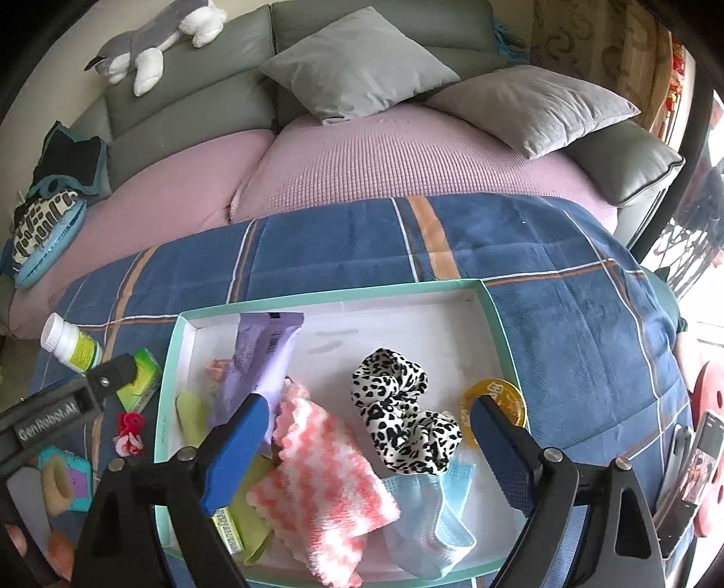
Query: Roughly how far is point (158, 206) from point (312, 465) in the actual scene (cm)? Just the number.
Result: 61.5
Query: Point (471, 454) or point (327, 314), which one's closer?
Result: point (471, 454)
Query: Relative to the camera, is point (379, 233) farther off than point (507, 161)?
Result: no
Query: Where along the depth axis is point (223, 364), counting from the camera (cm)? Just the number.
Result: 20.8
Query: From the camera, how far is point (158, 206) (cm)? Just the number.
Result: 44.3
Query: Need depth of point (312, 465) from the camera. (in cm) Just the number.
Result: 14.5
